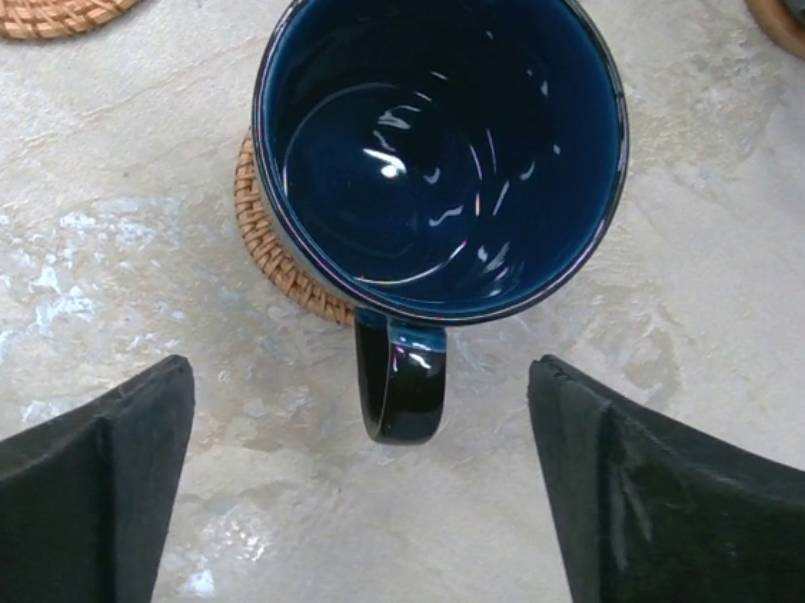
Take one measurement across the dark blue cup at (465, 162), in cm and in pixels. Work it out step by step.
True size ≈ 8.6 cm
Edge pixels: (284, 245), (621, 91)
Size in the image = √((621 − 284)² + (245 − 91)²) = 371 px
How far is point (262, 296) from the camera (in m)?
0.224
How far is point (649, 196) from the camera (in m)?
0.253
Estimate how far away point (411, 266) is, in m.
0.221
